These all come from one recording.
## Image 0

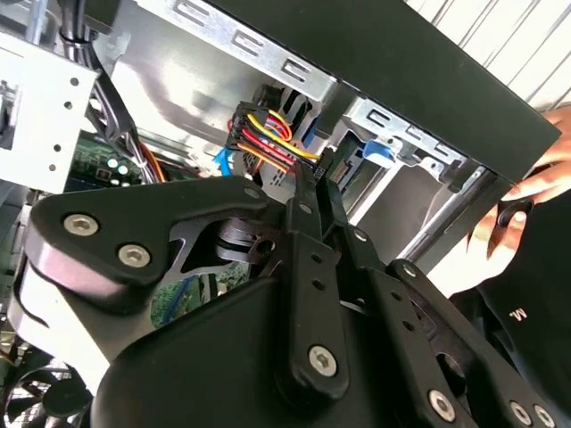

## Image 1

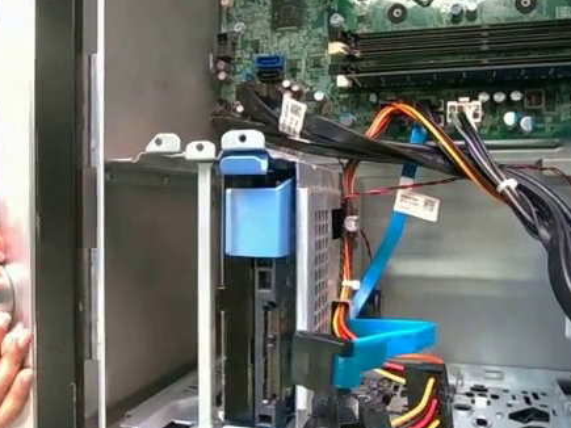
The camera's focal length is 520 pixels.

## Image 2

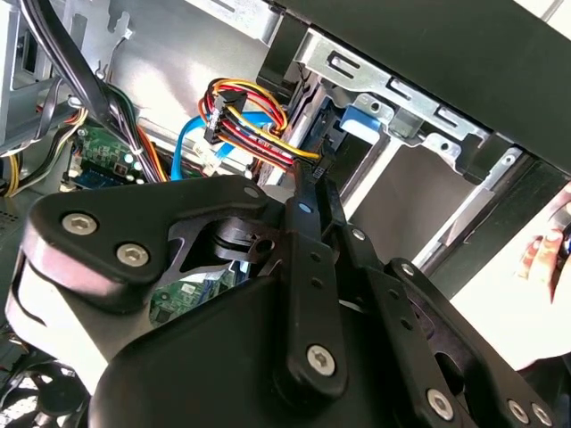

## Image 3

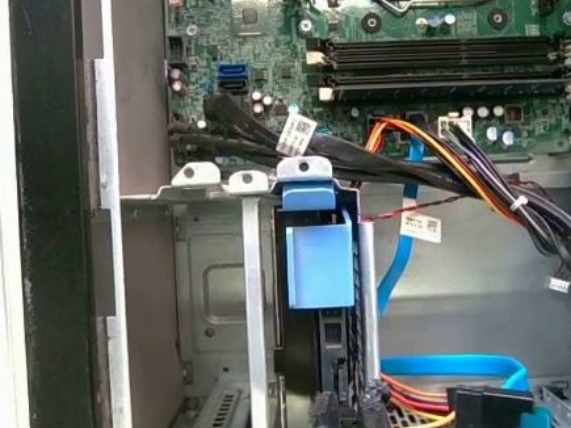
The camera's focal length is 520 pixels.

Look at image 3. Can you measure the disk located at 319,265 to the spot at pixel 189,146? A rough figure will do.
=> Taking depth into account, the disk located at 319,265 and the spot at pixel 189,146 are 15cm apart.
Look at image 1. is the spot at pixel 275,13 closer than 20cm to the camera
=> Nope.
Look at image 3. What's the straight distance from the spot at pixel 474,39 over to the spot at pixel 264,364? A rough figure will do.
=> distance from the spot at pixel 474,39 to the spot at pixel 264,364 is roughly 23cm
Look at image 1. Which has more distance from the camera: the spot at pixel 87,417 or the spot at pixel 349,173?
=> Seen from the camera, of the spot at pixel 349,173 and the spot at pixel 87,417 the further one is the spot at pixel 349,173.
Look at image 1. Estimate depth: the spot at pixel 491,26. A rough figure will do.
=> The depth of the spot at pixel 491,26 is 30cm.
